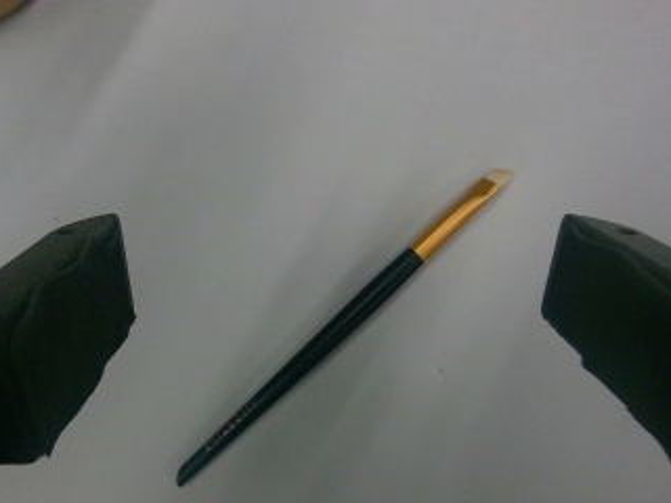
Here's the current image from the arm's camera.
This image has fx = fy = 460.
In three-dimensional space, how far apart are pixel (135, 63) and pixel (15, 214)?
6.7 cm

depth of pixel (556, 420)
15.7 cm

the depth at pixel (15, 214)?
14.8 cm

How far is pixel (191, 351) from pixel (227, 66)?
9.9 cm

